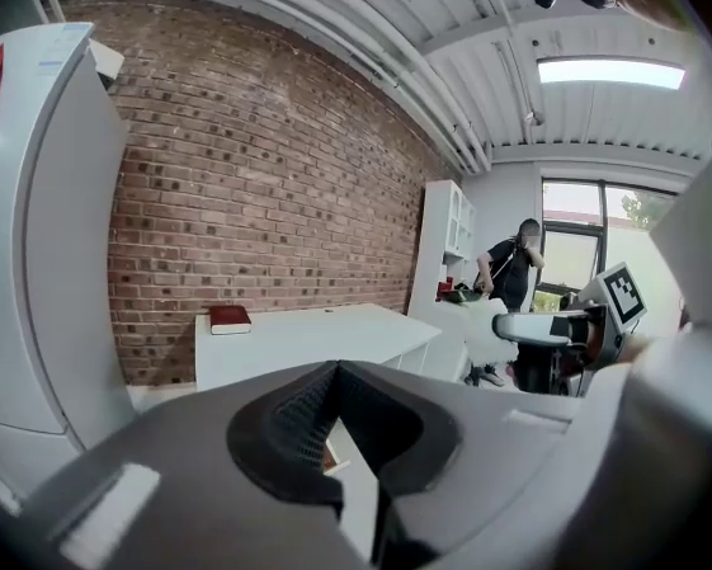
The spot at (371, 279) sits 152.7 centimetres from the camera.
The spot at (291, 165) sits 88.0 centimetres from the camera.
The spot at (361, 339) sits 89.8 centimetres from the camera.
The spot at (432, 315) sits 176.3 centimetres from the camera.
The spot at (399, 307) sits 192.6 centimetres from the camera.
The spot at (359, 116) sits 109.8 centimetres from the camera.
